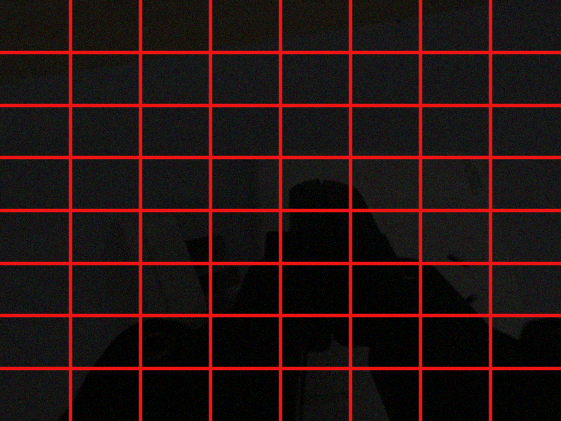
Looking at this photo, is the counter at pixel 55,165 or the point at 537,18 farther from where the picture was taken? The point at 537,18.
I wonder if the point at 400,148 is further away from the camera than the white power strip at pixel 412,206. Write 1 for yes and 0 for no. 1
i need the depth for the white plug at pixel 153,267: 10.2 cm.
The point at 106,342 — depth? 12.6 cm.
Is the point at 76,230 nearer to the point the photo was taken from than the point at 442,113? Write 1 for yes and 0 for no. 1
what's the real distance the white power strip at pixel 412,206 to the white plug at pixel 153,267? 8.5 cm.
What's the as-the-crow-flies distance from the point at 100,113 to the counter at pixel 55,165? 2.8 cm.
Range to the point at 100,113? 15.7 cm.
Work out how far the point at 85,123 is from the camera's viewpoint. 15.4 cm.
